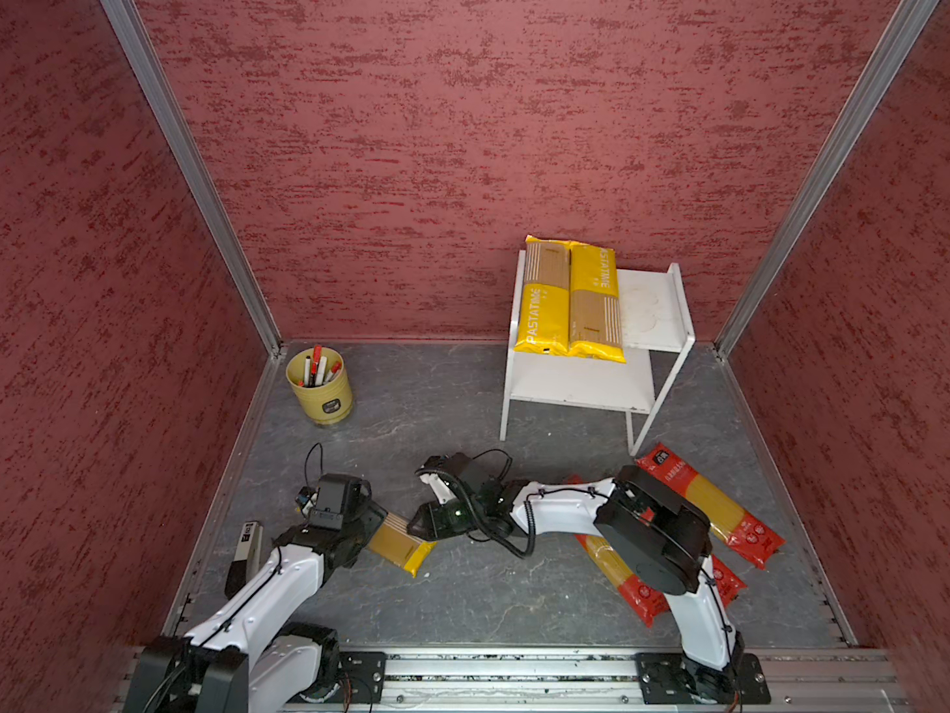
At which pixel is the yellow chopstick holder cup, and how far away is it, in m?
(318, 374), 1.016 m
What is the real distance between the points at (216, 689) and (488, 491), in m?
0.435
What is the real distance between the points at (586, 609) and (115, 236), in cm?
97.7
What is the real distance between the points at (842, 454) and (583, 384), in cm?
48.4
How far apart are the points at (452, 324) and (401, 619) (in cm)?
69.9
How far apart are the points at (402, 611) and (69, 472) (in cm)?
53.7
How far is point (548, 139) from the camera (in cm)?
85.8
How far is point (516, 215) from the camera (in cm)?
97.8
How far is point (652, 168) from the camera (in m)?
0.906
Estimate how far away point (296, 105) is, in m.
0.820
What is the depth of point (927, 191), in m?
0.708
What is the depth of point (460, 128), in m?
0.843
